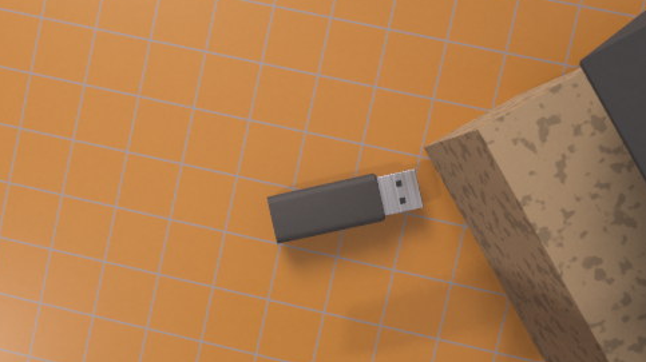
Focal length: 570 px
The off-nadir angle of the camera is 2 deg.
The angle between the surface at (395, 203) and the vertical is 90 deg.
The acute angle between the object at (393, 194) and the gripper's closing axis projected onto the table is 12 deg.
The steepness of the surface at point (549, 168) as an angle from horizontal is 0 deg.
